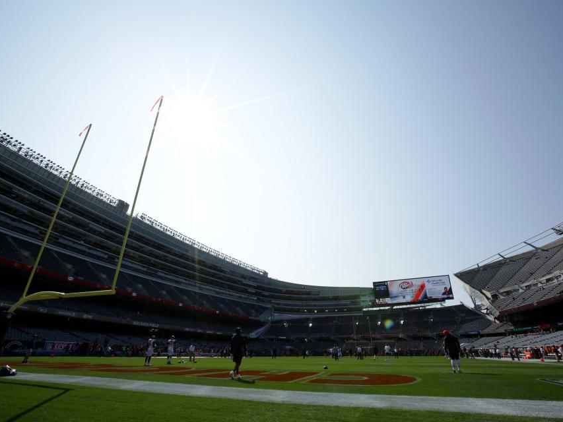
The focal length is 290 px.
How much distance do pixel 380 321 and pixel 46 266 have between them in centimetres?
6116

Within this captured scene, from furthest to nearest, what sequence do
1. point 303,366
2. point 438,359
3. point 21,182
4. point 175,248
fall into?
1. point 175,248
2. point 21,182
3. point 438,359
4. point 303,366

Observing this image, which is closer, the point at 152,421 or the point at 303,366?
the point at 152,421

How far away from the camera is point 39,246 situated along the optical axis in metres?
38.4

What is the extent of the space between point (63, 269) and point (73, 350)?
455 inches

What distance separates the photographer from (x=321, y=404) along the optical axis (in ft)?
16.5

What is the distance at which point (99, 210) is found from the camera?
45.8m

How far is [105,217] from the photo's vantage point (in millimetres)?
46266

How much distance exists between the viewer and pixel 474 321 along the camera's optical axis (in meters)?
53.6

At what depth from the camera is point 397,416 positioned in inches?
164

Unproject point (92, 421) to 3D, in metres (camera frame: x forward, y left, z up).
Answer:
(3.93, 2.55, -2.84)

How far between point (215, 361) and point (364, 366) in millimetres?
13056

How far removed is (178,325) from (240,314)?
15.5 metres

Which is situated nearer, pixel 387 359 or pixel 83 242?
pixel 387 359

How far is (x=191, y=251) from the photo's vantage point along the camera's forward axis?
200ft

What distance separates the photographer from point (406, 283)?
189ft

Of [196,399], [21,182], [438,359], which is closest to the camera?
[196,399]

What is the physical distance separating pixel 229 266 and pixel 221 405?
66992 mm

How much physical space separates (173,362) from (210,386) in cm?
1690

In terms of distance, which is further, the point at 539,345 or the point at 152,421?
the point at 539,345

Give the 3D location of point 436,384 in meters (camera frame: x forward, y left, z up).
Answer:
(8.01, -4.25, -4.77)

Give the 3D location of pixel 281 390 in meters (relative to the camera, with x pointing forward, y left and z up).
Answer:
(6.80, 0.00, -4.18)

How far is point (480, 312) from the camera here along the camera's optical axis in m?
56.1
